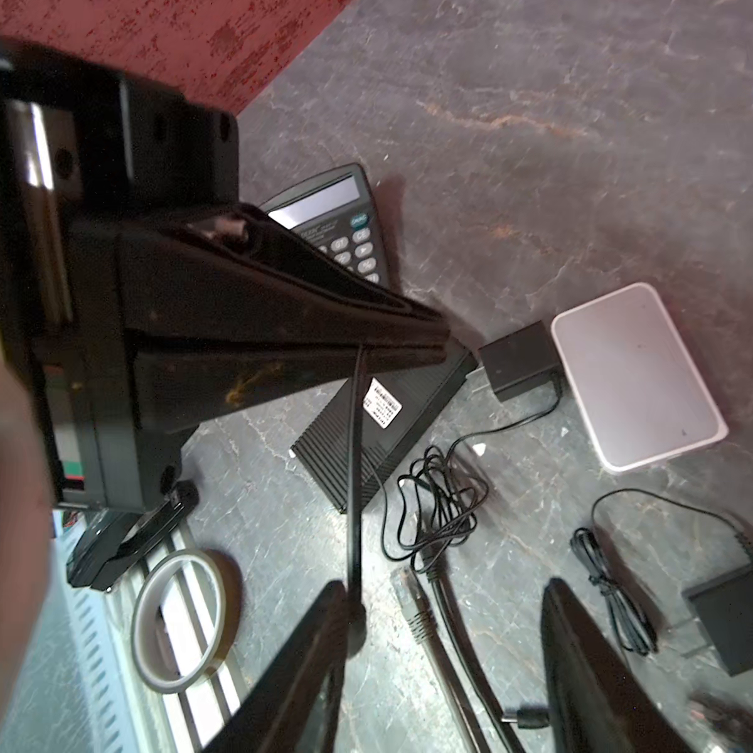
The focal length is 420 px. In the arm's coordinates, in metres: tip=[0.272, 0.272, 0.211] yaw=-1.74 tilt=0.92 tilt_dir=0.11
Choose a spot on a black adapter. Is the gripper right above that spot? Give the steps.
Black adapter: at (522, 362)
Going straight down, the gripper lands at: (539, 575)
Offset right in the image: about 0.004 m
Offset up in the image: about 0.123 m
Image right, in the arm's axes = (cos(yaw), sin(yaw)) = (cos(-1.74), sin(-1.74)) = (-0.168, -0.986)
Image up, in the arm's axes = (-sin(yaw), cos(yaw)) = (0.986, -0.168)
Move = offset right * image right + offset up * image up = 0.004 * (-0.168, -0.986) + 0.123 * (0.986, -0.168) = (0.121, -0.025) m
Target = tip + move = (0.272, 0.272) + (0.121, -0.025) = (0.393, 0.247) m
Distance to move = sqrt(0.121^2 + (-0.025)^2) = 0.124 m
Lined up (within 0.02 m)? 0.124 >= 0.02, so no
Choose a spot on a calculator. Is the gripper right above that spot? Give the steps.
Calculator: at (325, 208)
Going straight down, the gripper lands at: (539, 575)
Offset right in the image: about -0.156 m
Offset up in the image: about 0.284 m
Image right, in the arm's axes = (cos(yaw), sin(yaw)) = (cos(-1.74), sin(-1.74)) = (-0.168, -0.986)
Image up, in the arm's axes = (-sin(yaw), cos(yaw)) = (0.986, -0.168)
Move = offset right * image right + offset up * image up = -0.156 * (-0.168, -0.986) + 0.284 * (0.986, -0.168) = (0.306, 0.106) m
Target = tip + move = (0.272, 0.272) + (0.306, 0.106) = (0.578, 0.378) m
Distance to move = sqrt(0.306^2 + 0.106^2) = 0.324 m
Lined up (within 0.02 m)? 0.324 >= 0.02, so no
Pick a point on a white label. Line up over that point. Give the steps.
White label: at (379, 403)
Going straight down, the gripper lands at: (539, 575)
Offset right in the image: about -0.101 m
Offset up in the image: about 0.108 m
Image right, in the arm's axes = (cos(yaw), sin(yaw)) = (cos(-1.74), sin(-1.74)) = (-0.168, -0.986)
Image up, in the arm's axes = (-sin(yaw), cos(yaw)) = (0.986, -0.168)
Move = offset right * image right + offset up * image up = -0.101 * (-0.168, -0.986) + 0.108 * (0.986, -0.168) = (0.123, 0.081) m
Target = tip + move = (0.272, 0.272) + (0.123, 0.081) = (0.395, 0.353) m
Distance to move = sqrt(0.123^2 + 0.081^2) = 0.147 m
Lined up to begin with (within 0.02 m)? 0.147 >= 0.02, so no
